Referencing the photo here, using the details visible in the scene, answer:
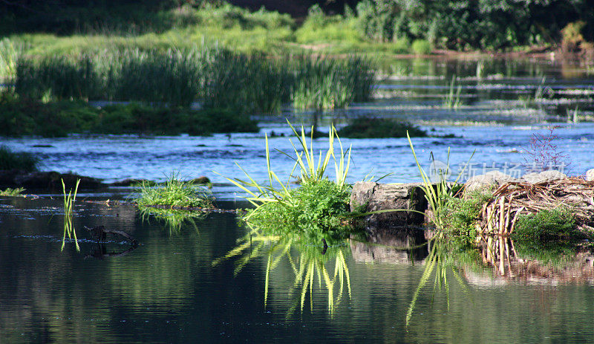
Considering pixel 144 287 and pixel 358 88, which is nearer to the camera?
pixel 144 287

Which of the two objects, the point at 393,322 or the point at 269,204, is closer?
the point at 393,322

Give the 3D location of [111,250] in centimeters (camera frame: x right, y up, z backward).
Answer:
(-169, -72, -1577)

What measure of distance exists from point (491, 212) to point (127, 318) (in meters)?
6.99

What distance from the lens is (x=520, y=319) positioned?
36.3 ft

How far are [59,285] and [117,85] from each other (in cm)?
4055

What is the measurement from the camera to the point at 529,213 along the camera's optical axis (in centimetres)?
1742

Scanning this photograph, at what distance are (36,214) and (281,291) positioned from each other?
7573 mm

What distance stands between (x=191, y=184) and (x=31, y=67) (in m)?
30.6

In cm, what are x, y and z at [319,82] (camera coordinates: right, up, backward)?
(71, 279, -5422)

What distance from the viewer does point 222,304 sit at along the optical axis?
11820 mm

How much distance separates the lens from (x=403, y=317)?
11.2 m

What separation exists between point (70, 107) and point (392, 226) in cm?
2872

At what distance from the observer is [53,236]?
55.6 ft

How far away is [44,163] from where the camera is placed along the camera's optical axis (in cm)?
3159

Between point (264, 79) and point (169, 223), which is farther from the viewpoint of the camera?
point (264, 79)

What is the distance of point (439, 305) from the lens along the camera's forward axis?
11789 millimetres

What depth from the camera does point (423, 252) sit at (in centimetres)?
1588

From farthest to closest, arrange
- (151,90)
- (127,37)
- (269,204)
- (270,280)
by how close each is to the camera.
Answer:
1. (127,37)
2. (151,90)
3. (269,204)
4. (270,280)

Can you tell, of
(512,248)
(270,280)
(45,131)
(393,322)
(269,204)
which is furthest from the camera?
(45,131)

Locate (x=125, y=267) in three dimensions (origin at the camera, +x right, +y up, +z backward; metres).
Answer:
(-1.40, -0.78, -14.16)

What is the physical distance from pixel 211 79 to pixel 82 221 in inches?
1381

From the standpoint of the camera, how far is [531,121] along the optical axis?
48406 millimetres
